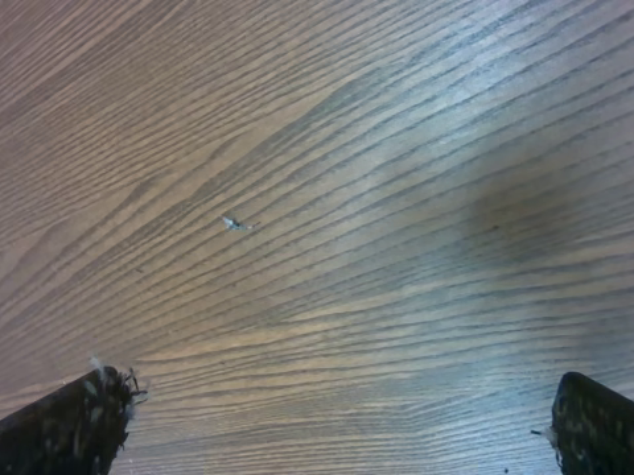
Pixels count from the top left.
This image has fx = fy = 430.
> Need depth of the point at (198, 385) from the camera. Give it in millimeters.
325
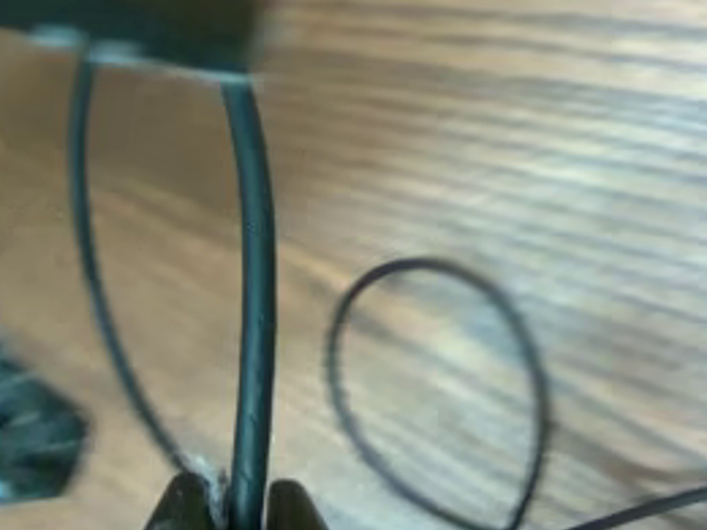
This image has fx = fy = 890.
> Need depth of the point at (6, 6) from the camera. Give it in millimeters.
72
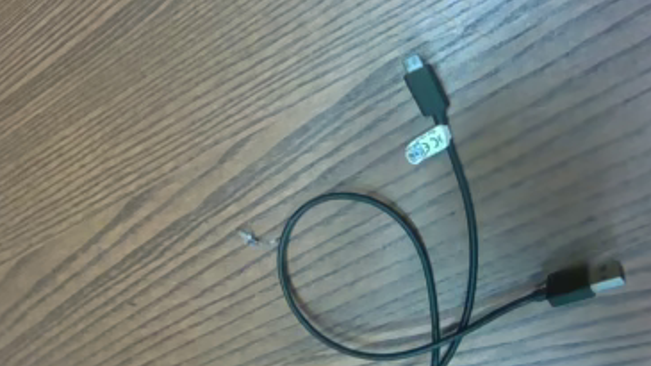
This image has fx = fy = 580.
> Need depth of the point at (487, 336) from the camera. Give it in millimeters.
283
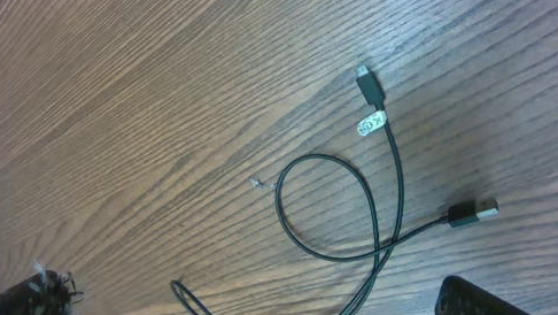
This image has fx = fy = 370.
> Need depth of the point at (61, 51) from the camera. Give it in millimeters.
360
